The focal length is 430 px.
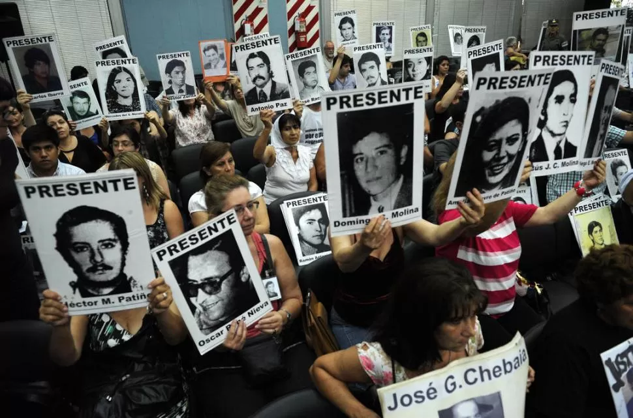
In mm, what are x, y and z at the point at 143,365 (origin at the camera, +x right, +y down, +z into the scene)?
(-738, 670, 1837)

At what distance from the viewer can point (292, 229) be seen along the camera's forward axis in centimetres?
306

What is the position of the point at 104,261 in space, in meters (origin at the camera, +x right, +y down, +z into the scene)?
(-0.67, 0.17, 1.37)

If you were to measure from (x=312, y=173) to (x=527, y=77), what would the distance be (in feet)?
8.56

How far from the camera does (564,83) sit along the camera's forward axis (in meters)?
2.15

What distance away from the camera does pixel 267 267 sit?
2213 mm

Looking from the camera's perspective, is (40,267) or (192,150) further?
(192,150)

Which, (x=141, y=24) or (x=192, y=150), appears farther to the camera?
(x=141, y=24)

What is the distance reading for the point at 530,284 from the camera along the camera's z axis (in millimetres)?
2631

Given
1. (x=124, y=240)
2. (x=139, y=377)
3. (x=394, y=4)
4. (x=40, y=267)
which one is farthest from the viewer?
(x=394, y=4)

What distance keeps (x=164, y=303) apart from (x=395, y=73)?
8.85 m

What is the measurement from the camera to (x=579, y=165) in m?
2.21

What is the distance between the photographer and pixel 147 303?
4.80 feet

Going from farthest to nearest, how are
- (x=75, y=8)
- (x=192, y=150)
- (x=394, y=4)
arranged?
1. (x=394, y=4)
2. (x=75, y=8)
3. (x=192, y=150)

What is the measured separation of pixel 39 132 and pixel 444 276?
116 inches

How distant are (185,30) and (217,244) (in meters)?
8.06

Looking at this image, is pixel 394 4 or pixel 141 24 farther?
pixel 394 4

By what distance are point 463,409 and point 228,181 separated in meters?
1.51

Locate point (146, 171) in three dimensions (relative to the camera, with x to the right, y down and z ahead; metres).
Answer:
(-1.03, -0.23, 2.61)

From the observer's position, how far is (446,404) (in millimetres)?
1284

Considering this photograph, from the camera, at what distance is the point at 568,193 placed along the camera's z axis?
7.66ft

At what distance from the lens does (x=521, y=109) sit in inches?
64.1

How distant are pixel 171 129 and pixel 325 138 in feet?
14.7
